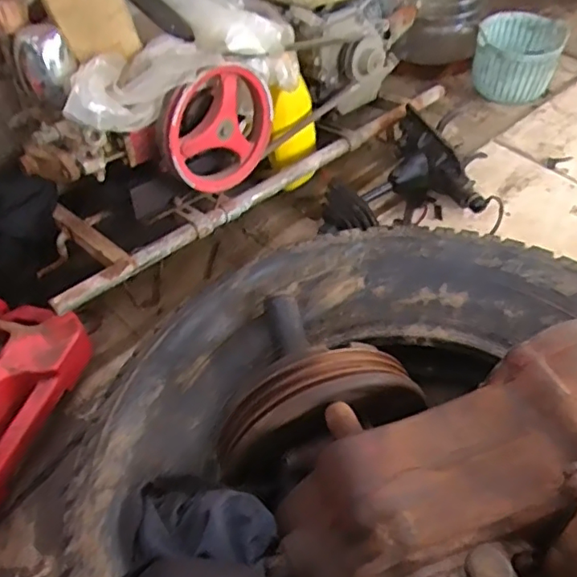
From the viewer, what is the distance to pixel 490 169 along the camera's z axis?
1.107 m

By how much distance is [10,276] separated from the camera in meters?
0.857

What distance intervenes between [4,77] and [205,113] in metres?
0.287

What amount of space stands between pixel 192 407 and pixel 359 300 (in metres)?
0.234

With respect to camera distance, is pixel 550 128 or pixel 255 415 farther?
pixel 550 128

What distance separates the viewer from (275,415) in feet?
1.704

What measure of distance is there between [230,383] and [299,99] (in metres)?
0.514

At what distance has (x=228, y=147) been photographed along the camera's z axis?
853mm

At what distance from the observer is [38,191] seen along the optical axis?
2.921 feet

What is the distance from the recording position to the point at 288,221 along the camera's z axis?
1.022 m

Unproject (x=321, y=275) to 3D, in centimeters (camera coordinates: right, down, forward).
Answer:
(4.0, -1.6, 71.5)

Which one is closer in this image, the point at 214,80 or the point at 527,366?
the point at 527,366

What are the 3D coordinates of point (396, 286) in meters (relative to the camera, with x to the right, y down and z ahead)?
(0.130, -0.002, 0.695)

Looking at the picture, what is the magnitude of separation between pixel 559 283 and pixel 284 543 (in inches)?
16.63

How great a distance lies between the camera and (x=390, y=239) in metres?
0.724

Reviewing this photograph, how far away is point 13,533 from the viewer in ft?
2.253

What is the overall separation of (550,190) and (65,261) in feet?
2.812

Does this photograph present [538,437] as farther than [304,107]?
No

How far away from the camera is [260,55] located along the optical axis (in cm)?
81.1

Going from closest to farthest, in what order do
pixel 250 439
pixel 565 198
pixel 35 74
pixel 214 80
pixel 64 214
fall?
pixel 250 439
pixel 35 74
pixel 214 80
pixel 64 214
pixel 565 198

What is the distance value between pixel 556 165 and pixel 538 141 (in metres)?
0.086

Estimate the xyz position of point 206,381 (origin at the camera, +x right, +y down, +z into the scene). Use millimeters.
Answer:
(-92, 105, 652)

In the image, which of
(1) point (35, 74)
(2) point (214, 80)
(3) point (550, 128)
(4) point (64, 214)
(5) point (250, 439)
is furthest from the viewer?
(3) point (550, 128)
